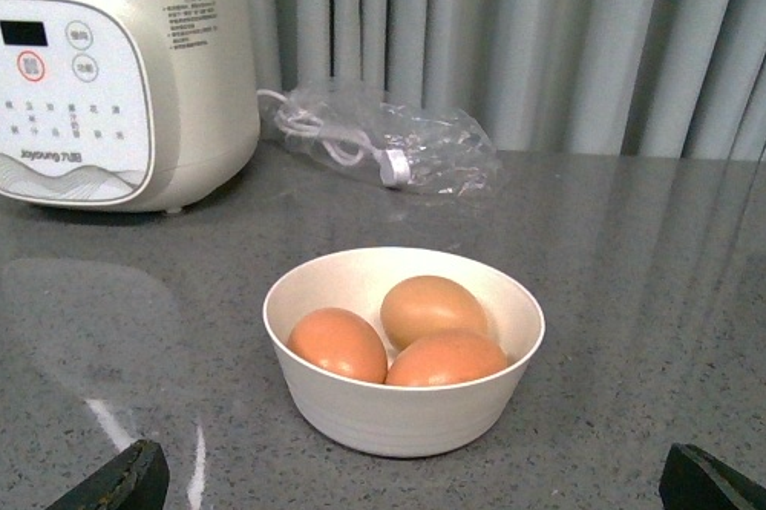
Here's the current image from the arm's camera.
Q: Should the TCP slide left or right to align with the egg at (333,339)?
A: left
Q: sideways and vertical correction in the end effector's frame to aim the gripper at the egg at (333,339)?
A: 1.7 centimeters left, then 6.1 centimeters down
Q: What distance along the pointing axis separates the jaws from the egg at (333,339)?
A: 13.7 centimeters
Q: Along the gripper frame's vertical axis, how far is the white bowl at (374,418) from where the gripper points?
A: 7.5 centimeters down
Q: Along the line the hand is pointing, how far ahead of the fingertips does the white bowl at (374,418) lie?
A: 10.4 centimeters
